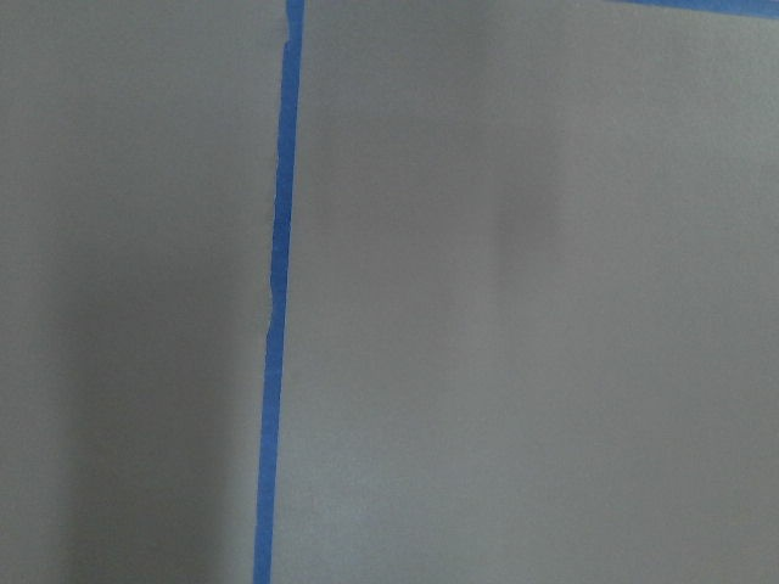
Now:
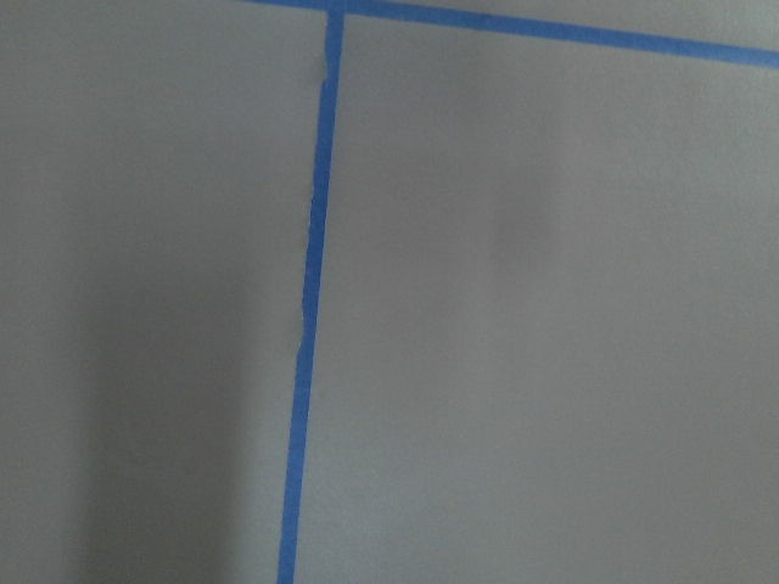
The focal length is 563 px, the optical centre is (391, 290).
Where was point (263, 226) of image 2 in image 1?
[226, 200]
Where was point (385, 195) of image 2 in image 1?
[354, 163]
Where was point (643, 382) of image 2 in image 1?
[631, 354]
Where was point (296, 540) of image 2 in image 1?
[272, 527]
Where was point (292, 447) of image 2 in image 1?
[265, 430]
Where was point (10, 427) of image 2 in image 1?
out of view
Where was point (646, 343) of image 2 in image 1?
[635, 314]
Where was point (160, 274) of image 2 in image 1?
[119, 253]
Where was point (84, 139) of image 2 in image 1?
[34, 112]
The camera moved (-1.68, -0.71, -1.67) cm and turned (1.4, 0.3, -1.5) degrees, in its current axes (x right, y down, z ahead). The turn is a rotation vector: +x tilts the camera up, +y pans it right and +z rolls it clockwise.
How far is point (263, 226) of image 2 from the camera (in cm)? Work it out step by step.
Same point in image 1: (226, 200)
Lens distortion: small
Without the rotation = (226, 200) rotated by (-1.4, -0.3, 1.5) degrees = (226, 210)
Shift in x = 226 − 263 = -37 px
Pixels from centre = 226 − 391 = -165 px
Depth = (focal length × move right − pixels from centre × move ahead) / shift = (563 × (-1.68) − (-165) × (-1.67)) / (-37) = (-945.84 − 275.55) / (-37) = -1221.39 / (-37) = 33.0 cm
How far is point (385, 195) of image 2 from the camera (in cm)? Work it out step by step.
Same point in image 1: (354, 163)
Lens distortion: small
Without the rotation = (354, 163) rotated by (-1.4, -0.3, 1.5) degrees = (354, 176)
Shift in x = 354 − 385 = -31 px
Pixels from centre = 354 − 391 = -37 px
Depth = (focal length × move right − pixels from centre × move ahead) / shift = (563 × (-1.68) − (-37) × (-1.67)) / (-31) = (-945.84 − 61.79) / (-31) = -1007.63 / (-31) = 32.5 cm
